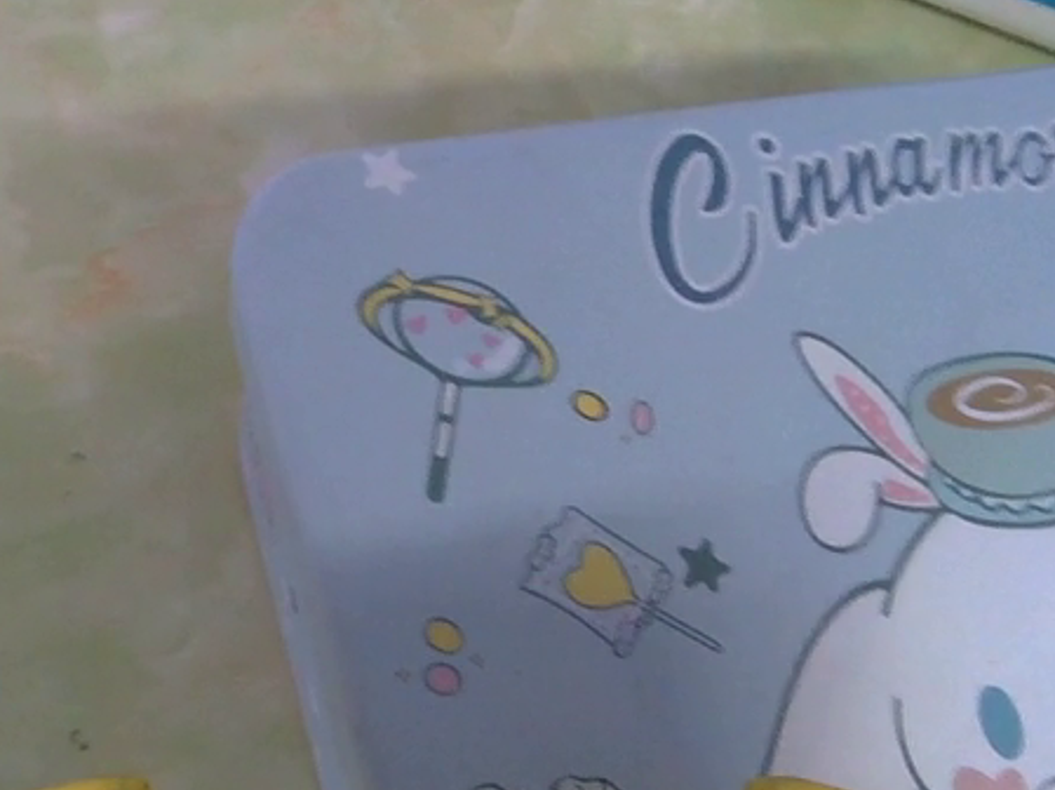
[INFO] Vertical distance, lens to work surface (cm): 16.5
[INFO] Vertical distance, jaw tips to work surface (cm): 6.9
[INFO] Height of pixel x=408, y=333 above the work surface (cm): 7.4
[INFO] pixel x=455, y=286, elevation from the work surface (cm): 7.5
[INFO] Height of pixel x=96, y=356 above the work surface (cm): 0.0
